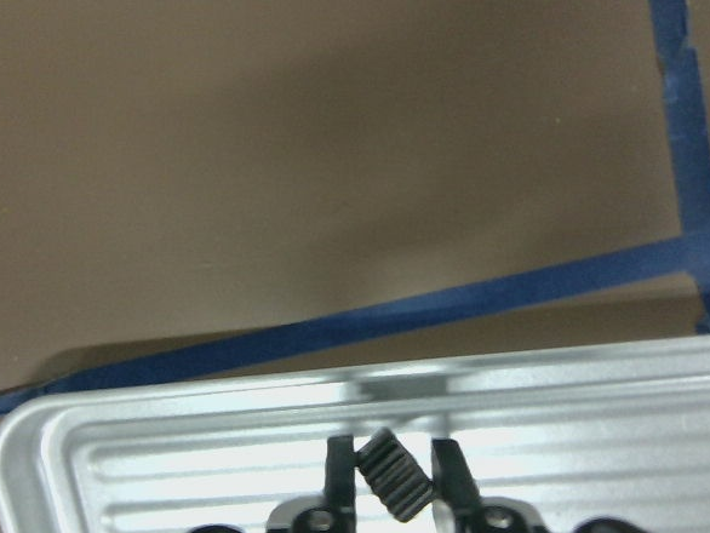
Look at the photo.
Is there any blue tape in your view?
Yes, there is
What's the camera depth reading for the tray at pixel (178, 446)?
roughly 17.4 cm
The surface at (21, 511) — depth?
roughly 17.8 cm
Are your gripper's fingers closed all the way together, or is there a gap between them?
There's a gap between them
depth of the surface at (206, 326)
roughly 17.0 cm
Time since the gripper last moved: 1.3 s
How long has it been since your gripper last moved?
1.3 s
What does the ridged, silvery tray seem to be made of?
Metal
